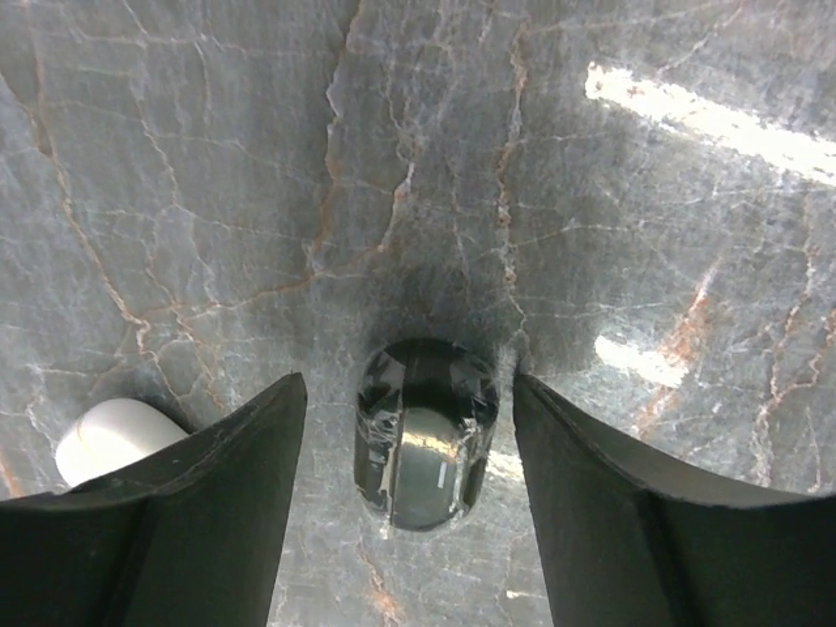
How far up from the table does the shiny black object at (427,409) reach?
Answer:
Approximately 26 mm
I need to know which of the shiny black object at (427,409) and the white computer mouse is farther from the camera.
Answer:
The white computer mouse
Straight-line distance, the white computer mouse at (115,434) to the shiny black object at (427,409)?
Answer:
Approximately 106 mm
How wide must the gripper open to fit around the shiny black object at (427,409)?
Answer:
Approximately 37 mm
